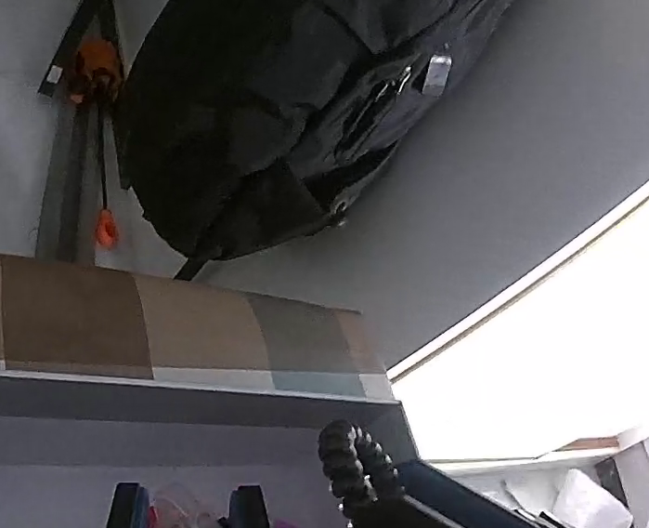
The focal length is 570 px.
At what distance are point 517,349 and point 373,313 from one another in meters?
0.14

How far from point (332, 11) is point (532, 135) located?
165 mm

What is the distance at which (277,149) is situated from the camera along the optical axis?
42.6cm

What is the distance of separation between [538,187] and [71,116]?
0.83 metres

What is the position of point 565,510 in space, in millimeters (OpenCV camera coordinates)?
(631, 563, 1241)

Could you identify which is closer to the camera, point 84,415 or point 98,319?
point 84,415

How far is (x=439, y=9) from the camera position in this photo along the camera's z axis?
346 millimetres

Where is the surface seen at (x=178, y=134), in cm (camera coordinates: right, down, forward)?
(-11.3, -10.7, 44.8)

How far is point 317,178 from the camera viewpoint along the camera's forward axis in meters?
0.44

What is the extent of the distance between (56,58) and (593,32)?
86.4cm

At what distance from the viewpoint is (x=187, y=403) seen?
16.2 centimetres

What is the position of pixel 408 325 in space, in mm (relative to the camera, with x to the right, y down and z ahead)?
(68, 47, 454)

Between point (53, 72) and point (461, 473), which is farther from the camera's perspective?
point (461, 473)

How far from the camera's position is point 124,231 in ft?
2.73

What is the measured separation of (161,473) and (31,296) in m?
0.09

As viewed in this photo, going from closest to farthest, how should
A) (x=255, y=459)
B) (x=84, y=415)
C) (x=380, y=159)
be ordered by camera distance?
(x=84, y=415) → (x=255, y=459) → (x=380, y=159)

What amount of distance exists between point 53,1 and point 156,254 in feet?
2.99

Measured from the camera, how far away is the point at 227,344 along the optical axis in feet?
0.86

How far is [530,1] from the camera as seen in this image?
0.40m

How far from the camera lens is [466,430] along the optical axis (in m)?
0.72

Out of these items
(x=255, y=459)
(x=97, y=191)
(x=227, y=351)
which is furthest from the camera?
(x=97, y=191)

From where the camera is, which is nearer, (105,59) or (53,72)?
(53,72)

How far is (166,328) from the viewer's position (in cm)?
24.3
